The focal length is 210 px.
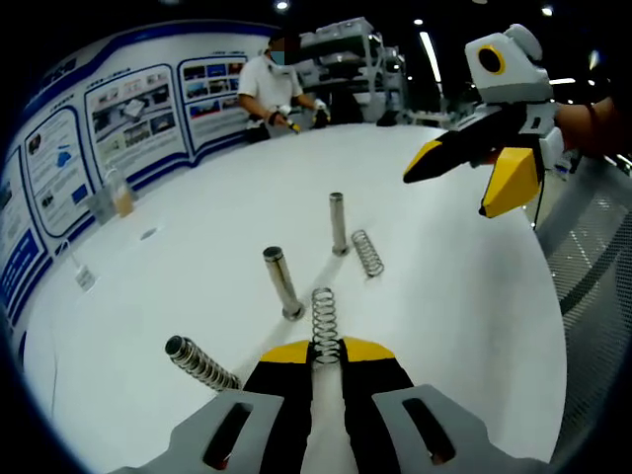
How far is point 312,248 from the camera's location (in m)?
0.210

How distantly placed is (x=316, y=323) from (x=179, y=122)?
2.306 m

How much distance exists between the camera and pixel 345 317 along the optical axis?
140 millimetres

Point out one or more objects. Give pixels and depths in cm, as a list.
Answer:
- spring (324, 318): 14.0 cm

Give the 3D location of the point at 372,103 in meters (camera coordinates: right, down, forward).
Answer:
(0.550, -1.476, 1.829)

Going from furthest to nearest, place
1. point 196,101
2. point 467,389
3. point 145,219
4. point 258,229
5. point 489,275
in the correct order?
point 196,101 > point 145,219 > point 258,229 > point 489,275 > point 467,389

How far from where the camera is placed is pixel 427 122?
13.543 feet

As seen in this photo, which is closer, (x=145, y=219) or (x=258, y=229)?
(x=258, y=229)

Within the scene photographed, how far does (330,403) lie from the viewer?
92 mm

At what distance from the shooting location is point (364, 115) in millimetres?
1961

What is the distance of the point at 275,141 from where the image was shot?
1026 mm

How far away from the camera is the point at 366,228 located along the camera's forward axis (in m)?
0.227

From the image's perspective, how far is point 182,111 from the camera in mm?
1445

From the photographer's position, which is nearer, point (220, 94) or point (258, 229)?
point (258, 229)

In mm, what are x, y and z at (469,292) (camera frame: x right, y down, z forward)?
(120, 41, 135)

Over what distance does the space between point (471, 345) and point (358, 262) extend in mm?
119

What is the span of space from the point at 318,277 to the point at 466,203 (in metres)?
0.242

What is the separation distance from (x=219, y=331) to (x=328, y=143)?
0.733 m
